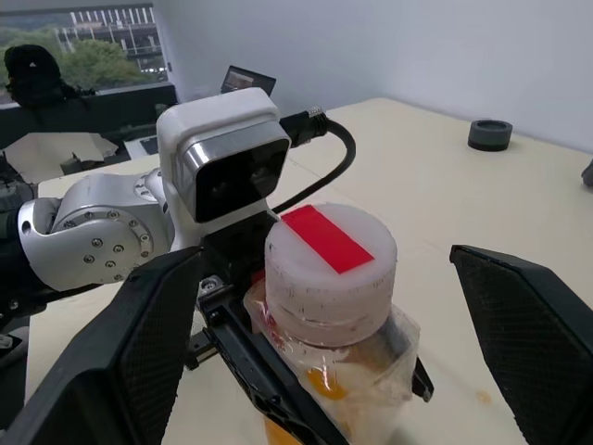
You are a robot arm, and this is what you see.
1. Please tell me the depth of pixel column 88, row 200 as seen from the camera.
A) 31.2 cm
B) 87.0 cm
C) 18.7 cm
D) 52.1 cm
C
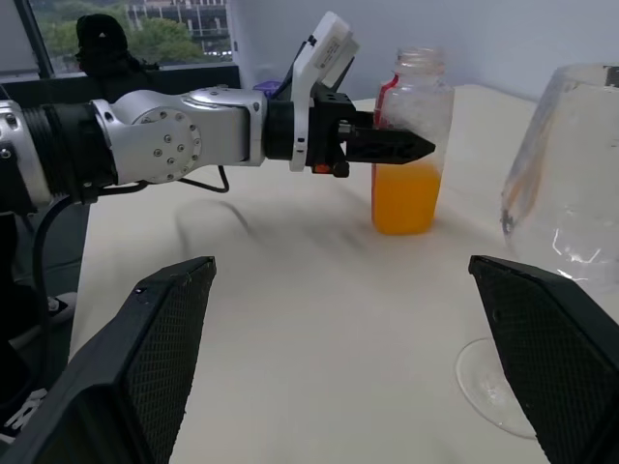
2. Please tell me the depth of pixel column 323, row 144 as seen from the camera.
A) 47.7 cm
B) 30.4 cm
B
